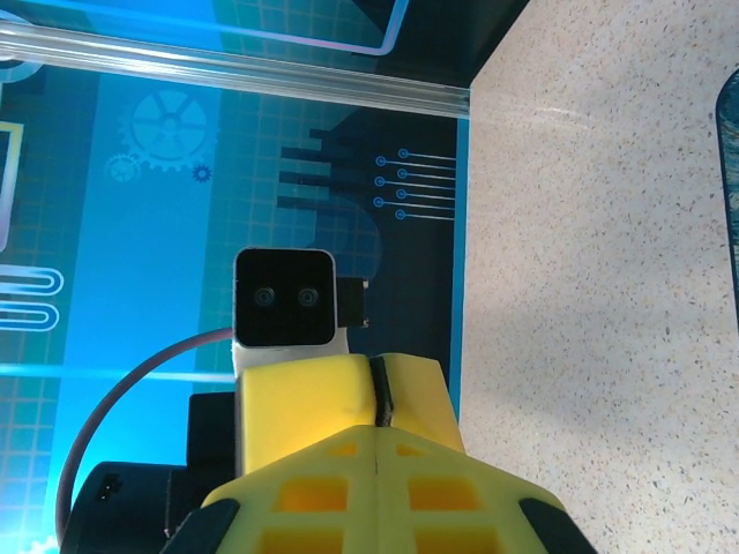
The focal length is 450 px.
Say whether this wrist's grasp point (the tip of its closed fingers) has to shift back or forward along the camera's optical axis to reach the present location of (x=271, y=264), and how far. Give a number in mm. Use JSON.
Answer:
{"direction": "forward", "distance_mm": 96}

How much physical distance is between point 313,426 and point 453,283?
69.6 cm

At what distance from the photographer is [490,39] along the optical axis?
65.8 cm

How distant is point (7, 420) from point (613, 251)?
815 mm

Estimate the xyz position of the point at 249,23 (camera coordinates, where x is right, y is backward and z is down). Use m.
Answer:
(-0.178, -0.658, -0.379)

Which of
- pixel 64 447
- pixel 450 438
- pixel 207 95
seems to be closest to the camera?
pixel 450 438

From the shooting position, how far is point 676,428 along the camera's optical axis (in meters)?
0.293

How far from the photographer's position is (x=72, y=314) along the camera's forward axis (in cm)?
68.1

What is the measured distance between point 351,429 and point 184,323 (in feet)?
2.239

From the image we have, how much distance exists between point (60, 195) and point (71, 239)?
72mm

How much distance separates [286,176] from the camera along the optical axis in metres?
0.758

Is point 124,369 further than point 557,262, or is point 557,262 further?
point 124,369

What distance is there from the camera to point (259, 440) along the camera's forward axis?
0.101 meters

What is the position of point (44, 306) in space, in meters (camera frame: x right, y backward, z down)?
(-0.494, -0.676, 0.037)

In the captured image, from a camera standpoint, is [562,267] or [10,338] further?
[10,338]

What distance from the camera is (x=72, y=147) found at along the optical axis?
0.707 metres

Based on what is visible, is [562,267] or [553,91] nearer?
[562,267]

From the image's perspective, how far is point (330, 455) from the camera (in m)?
0.076

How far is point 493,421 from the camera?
561mm

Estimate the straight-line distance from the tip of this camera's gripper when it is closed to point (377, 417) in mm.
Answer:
6

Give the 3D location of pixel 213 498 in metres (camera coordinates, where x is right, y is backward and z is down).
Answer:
(-0.023, -0.065, 0.031)

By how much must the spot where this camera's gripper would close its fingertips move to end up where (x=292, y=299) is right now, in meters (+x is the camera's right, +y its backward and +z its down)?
(-0.034, -0.094, -0.027)

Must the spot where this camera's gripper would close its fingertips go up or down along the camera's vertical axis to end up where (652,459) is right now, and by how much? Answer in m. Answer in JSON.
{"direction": "down", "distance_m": 0.089}

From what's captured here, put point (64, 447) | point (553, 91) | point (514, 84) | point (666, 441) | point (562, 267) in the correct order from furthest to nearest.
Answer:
point (64, 447) > point (514, 84) > point (553, 91) > point (562, 267) > point (666, 441)

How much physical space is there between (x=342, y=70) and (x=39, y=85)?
18.93 inches

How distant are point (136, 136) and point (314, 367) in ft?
2.506

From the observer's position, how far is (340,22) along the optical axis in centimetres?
64.4
